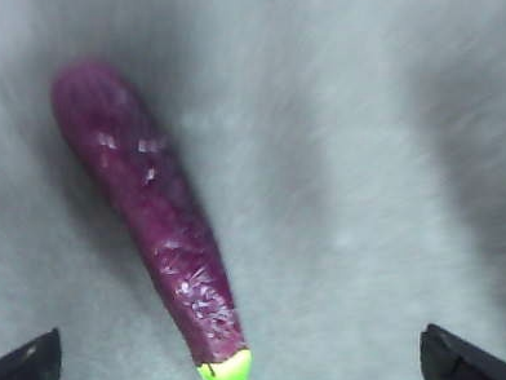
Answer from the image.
Could you tell me how far to the left or right the eggplant @ (154, 220) is from the fingers? Measure in centimeters.

It's 3.8 centimeters to the left.

Quick check: fingertips to the eggplant @ (154, 220), along the approach axis, how far? Measure in centimeters.

11.9 centimeters forward.

